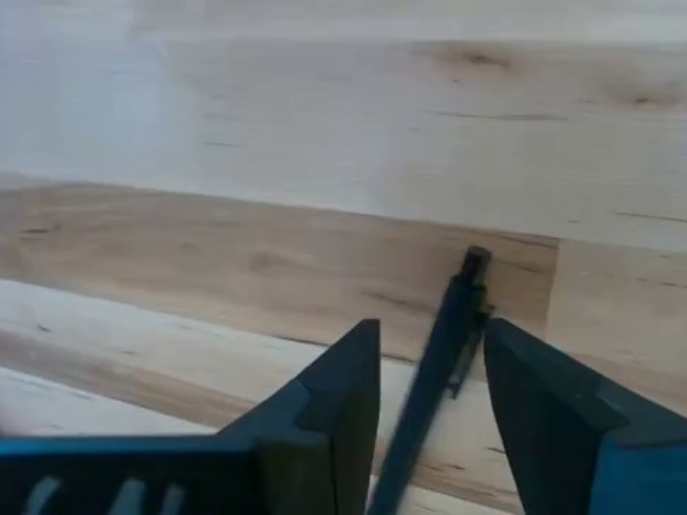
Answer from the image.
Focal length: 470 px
[request] what's the real distance the spot at column 129, row 422 to the spot at column 289, row 263
Answer in m. Round it. Digits only.
[reply] 0.11
[request] Camera-to-spot at column 128, row 59 range? Answer in m. Round it. Digits only.
[reply] 0.14
[request] How far is the spot at column 465, row 442 from me, looking through this camera? Answer in m. Round it. Digits only.
[reply] 0.14
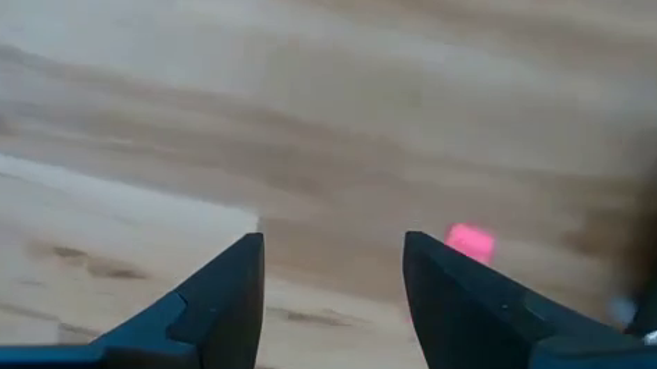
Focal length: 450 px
[request] what's the real distance the spot at column 45, row 355 to the spot at column 402, row 28
Answer in m. Round it. Digits only.
[reply] 0.19
[request] Camera-to-spot at column 82, row 43 range? Answer in m. Round it. Digits only.
[reply] 0.20
[request] How far is the spot at column 465, row 297 from me, looking through this camera? Answer in m. Round it. Digits only.
[reply] 0.08
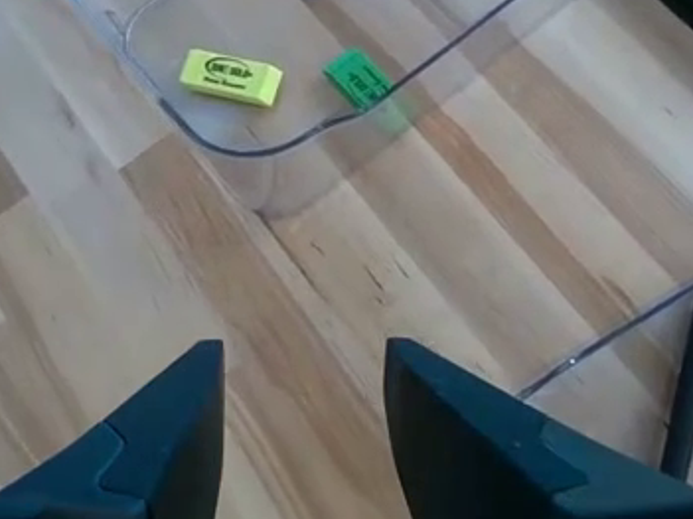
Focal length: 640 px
[request] what's the real distance the spot at column 299, row 36 to the spot at column 40, row 273
Answer in m. Round it. Digits only.
[reply] 0.18
[request] Camera-to-spot at column 287, row 504 range? Answer in m. Round it. Digits only.
[reply] 0.29
[request] How far is the spot at column 299, row 36 from me, looking through this camera? Answer in m. Round it. Digits only.
[reply] 0.34
